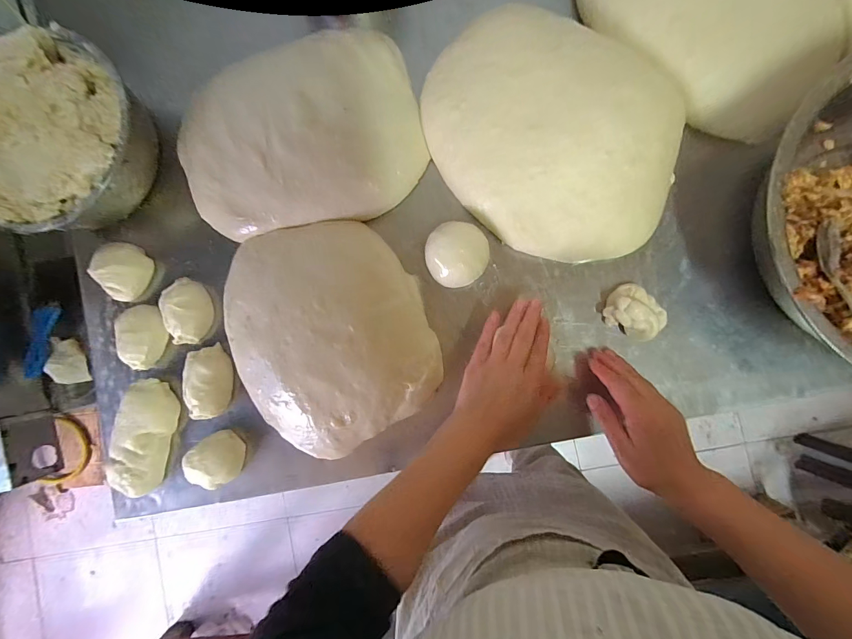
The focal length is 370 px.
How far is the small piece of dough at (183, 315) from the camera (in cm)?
48.7
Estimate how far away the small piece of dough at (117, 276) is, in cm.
50.2
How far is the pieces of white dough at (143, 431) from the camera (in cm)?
48.0
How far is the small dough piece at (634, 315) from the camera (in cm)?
43.0
